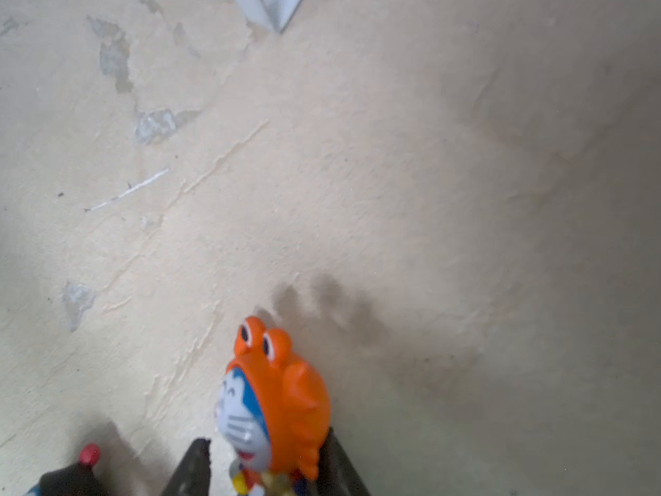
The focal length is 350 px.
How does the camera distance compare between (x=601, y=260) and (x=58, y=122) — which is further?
(x=58, y=122)

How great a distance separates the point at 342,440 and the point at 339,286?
39 millimetres

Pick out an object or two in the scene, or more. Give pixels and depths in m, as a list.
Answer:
- upright tiny orange crab-hooded figurine (273, 425): 0.076 m

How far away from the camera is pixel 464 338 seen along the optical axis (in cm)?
9.7

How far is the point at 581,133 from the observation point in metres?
0.099

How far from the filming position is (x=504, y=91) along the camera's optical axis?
104 millimetres

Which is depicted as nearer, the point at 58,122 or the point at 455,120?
the point at 455,120

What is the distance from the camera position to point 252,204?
112 millimetres

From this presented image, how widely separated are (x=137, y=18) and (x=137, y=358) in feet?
0.403

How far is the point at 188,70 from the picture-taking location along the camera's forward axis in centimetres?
12.3

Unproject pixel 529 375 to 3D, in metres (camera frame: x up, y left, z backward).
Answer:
(-0.029, -0.046, -0.094)

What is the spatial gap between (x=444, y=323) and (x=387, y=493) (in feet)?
0.144

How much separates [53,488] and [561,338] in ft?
0.473

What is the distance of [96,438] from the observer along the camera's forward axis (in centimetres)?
11.1

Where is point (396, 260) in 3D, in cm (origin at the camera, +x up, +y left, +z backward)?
(-0.3, -1.7, -10.2)

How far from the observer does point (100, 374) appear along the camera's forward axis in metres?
0.114

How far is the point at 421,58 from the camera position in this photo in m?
0.109

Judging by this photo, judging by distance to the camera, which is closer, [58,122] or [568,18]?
[568,18]
